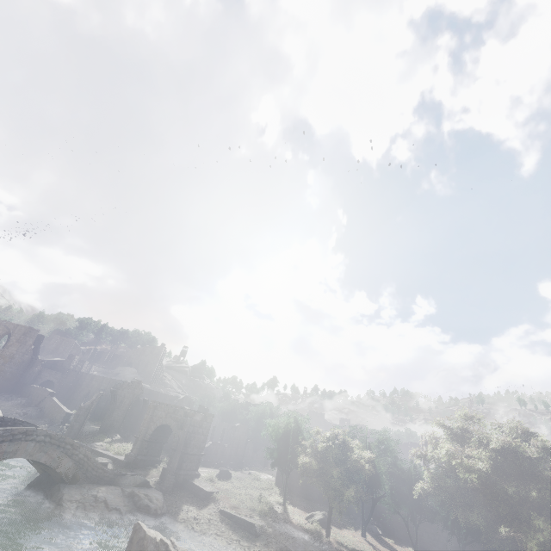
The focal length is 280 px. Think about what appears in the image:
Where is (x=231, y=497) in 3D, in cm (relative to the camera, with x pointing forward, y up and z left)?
(2633, -2119, 424)

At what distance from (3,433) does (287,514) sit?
23.8m

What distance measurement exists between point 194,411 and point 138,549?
17.4m

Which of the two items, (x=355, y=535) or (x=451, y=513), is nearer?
(x=451, y=513)

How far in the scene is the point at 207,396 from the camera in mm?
77875

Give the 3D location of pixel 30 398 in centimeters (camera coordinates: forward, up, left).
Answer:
(4169, -1856, 3706)

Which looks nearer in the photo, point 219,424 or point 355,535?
point 355,535

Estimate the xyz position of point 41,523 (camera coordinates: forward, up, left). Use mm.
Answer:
(17031, -15302, 14450)

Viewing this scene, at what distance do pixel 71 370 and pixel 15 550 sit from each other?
45517mm

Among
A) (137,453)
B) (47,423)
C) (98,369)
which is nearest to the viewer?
(137,453)

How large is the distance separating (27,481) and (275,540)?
65.3 ft

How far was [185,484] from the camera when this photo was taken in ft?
84.5

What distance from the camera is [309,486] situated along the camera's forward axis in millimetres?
35938

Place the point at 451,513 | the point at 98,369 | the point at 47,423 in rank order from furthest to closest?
the point at 98,369
the point at 47,423
the point at 451,513

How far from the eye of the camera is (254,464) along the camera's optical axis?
5472 cm

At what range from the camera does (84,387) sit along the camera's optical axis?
5097 centimetres

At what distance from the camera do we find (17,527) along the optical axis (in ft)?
54.9

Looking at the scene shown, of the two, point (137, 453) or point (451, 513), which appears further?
point (137, 453)

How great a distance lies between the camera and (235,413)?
75.0m

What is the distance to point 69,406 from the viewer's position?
49.7m

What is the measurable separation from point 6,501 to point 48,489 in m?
2.36

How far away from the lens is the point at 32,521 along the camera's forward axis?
17.1 m

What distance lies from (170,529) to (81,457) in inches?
330
